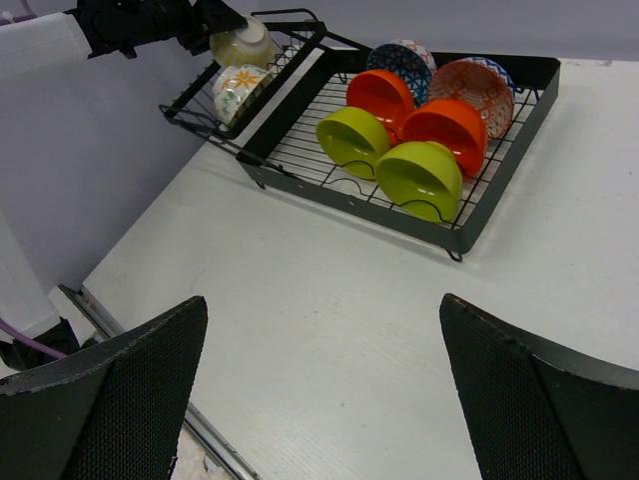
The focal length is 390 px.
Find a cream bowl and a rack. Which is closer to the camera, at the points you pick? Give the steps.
Cream bowl: at (248, 44), depth ≈ 65.2 cm
Rack: at (349, 202), depth ≈ 51.2 cm
Comparison: 51.2 < 65.2
Answer: rack
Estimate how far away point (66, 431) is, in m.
0.068
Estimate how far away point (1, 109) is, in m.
0.618
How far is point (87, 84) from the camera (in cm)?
69.2
